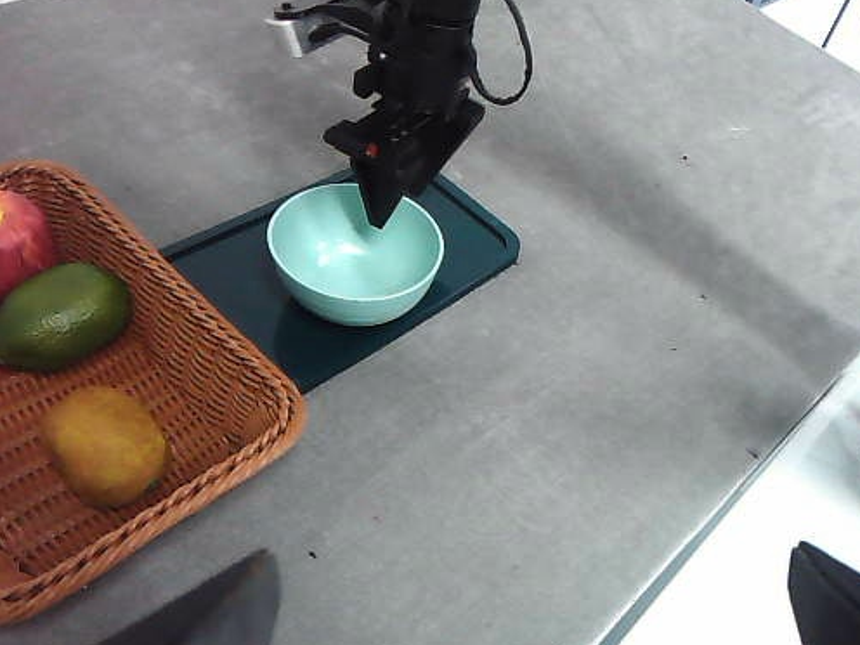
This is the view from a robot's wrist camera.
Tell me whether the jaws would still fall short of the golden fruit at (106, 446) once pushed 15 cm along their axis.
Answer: Yes.
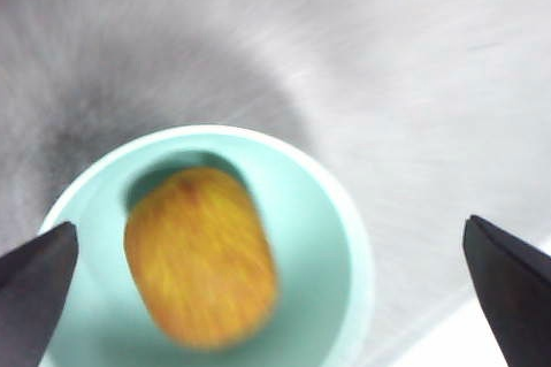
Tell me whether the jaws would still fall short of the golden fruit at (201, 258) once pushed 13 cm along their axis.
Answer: No.
